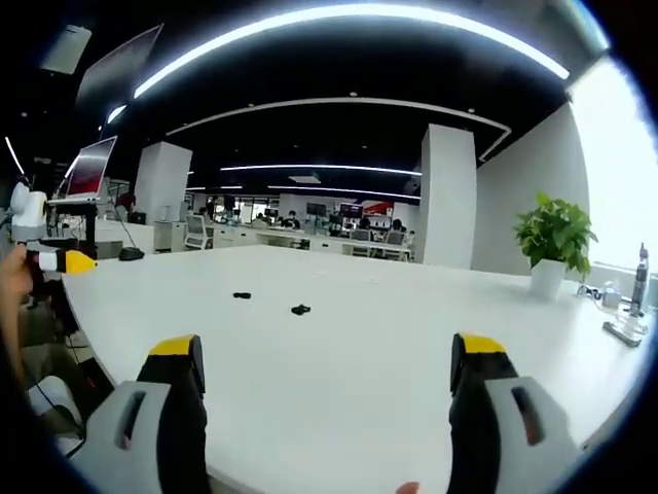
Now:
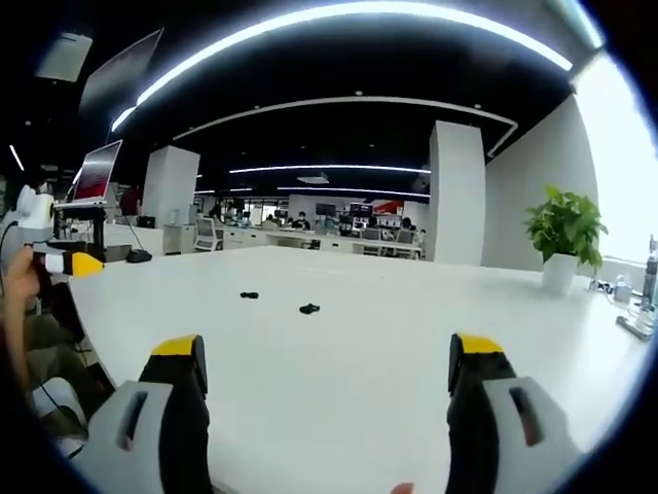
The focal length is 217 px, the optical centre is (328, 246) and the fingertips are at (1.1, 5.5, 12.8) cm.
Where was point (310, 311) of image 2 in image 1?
[301, 311]
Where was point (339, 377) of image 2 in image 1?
[333, 376]
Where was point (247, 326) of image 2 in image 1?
[241, 326]
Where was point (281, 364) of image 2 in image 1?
[276, 364]
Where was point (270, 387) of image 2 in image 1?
[267, 386]
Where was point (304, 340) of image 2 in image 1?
[299, 340]
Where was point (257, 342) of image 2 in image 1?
[252, 342]
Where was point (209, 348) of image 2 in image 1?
[205, 348]
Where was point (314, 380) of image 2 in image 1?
[309, 379]
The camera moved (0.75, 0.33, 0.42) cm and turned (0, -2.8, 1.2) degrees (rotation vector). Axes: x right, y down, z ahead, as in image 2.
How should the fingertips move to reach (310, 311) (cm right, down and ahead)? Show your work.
Same point in image 1: (301, 311)
Lens distortion: small
With the camera's turn undone = (301, 311) rotated by (0, 2.8, -1.2) degrees = (313, 311)
Parallax in x = 313 - 310 = 3 px, too small to triangulate
Depth by eye ≈ 34.2 cm
Right of the camera ≈ -2.9 cm
Down from the camera ≈ 10.5 cm
Offset = (right, down, depth) - fingertips = (-2.9, 10.5, 34.2) - (1.1, 5.5, 12.8) = (-4.0, 5.0, 21.4) cm
Would the fingertips close on that exact spot? no
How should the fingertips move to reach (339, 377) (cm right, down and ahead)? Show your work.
Same point in image 1: (333, 376)
Lens distortion: too large to triangulate
Depth by eye ≈ 17.6 cm
Right of the camera ≈ 1.1 cm
Down from the camera ≈ 12.2 cm
Offset = (right, down, depth) - fingertips = (1.1, 12.2, 17.6) - (1.1, 5.5, 12.8) = (0.0, 6.7, 4.8) cm
Would the fingertips close on that exact spot? no
